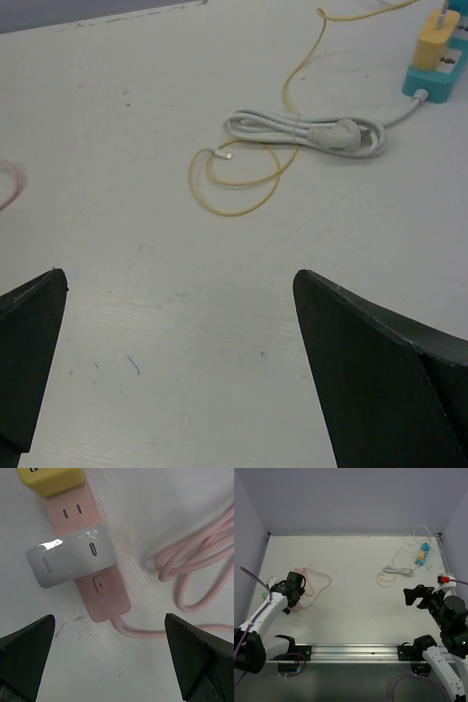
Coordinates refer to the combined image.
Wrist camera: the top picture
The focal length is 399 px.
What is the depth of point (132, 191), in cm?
51.5
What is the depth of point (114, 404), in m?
0.408
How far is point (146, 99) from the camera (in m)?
0.576
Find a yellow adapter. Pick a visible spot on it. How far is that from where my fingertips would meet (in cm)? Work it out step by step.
Where the fingertips would meet: at (179, 279), depth ~ 14.9 cm
Yellow adapter: at (438, 32), depth ~ 39.4 cm
Ahead = object depth - fingertip depth = 39.4 - 14.9 = 24.5 cm
Right of the fingertips ~ 25.7 cm
Down from the fingertips ~ -21.8 cm
Distance = sqrt(ahead**2 + right**2 + down**2) = sqrt(24.5**2 + 25.7**2 + (-21.8)**2) = 41.7 cm
